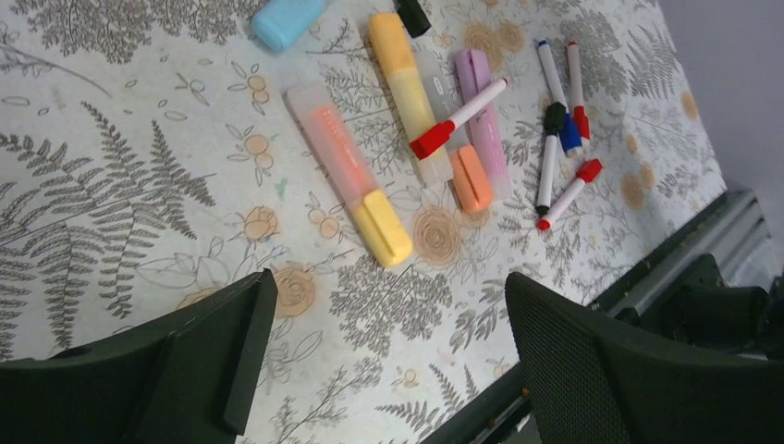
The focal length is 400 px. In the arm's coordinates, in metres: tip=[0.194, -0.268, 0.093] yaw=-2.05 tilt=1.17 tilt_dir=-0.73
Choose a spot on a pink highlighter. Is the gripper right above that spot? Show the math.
Pink highlighter: pixel (474, 78)
Where the gripper would land: (311, 289)
Error right in the image ≈ 0.110 m
Error up in the image ≈ 0.159 m
Image right, in the arm's axes = (cos(yaw), sin(yaw)) = (cos(-2.05), sin(-2.05)) = (-0.461, -0.887)
Image up, in the arm's axes = (-sin(yaw), cos(yaw)) = (0.887, -0.461)
Move = error right × image right + error up × image up = 0.110 × (-0.461, -0.887) + 0.159 × (0.887, -0.461) = (0.090, -0.171) m
Target = tip + move = (0.194, -0.268) + (0.090, -0.171) = (0.284, -0.439) m
Distance to move = √(0.090² + (-0.171)²) = 0.193 m
Lined up (within 0.02 m)? 0.193 ≥ 0.02, so no
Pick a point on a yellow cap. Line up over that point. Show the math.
Yellow cap: pixel (385, 235)
Where the gripper would land: (311, 289)
Error right in the image ≈ 0.037 m
Error up in the image ≈ 0.031 m
Image right, in the arm's axes = (cos(yaw), sin(yaw)) = (cos(-2.05), sin(-2.05)) = (-0.461, -0.887)
Image up, in the arm's axes = (-sin(yaw), cos(yaw)) = (0.887, -0.461)
Move = error right × image right + error up × image up = 0.037 × (-0.461, -0.887) + 0.031 × (0.887, -0.461) = (0.010, -0.047) m
Target = tip + move = (0.194, -0.268) + (0.010, -0.047) = (0.204, -0.315) m
Distance to move = √(0.010² + (-0.047)²) = 0.048 m
Lined up to begin with (within 0.02 m)? 0.048 ≥ 0.02, so no
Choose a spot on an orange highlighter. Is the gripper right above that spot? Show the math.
Orange highlighter: pixel (333, 145)
Where the gripper would land: (311, 289)
Error right in the image ≈ 0.003 m
Error up in the image ≈ 0.081 m
Image right, in the arm's axes = (cos(yaw), sin(yaw)) = (cos(-2.05), sin(-2.05)) = (-0.461, -0.887)
Image up, in the arm's axes = (-sin(yaw), cos(yaw)) = (0.887, -0.461)
Move = error right × image right + error up × image up = 0.003 × (-0.461, -0.887) + 0.081 × (0.887, -0.461) = (0.070, -0.040) m
Target = tip + move = (0.194, -0.268) + (0.070, -0.040) = (0.264, -0.308) m
Distance to move = √(0.070² + (-0.040)²) = 0.081 m
Lined up (within 0.02 m)? 0.081 ≥ 0.02, so no
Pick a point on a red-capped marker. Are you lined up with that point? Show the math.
Red-capped marker: pixel (589, 170)
Where the gripper would land: (311, 289)
Error right in the image ≈ 0.249 m
Error up in the image ≈ 0.116 m
Image right, in the arm's axes = (cos(yaw), sin(yaw)) = (cos(-2.05), sin(-2.05)) = (-0.461, -0.887)
Image up, in the arm's axes = (-sin(yaw), cos(yaw)) = (0.887, -0.461)
Move = error right × image right + error up × image up = 0.249 × (-0.461, -0.887) + 0.116 × (0.887, -0.461) = (-0.012, -0.274) m
Target = tip + move = (0.194, -0.268) + (-0.012, -0.274) = (0.182, -0.542) m
Distance to move = √((-0.012)² + (-0.274)²) = 0.274 m
Lined up (within 0.02 m)? 0.274 ≥ 0.02, so no
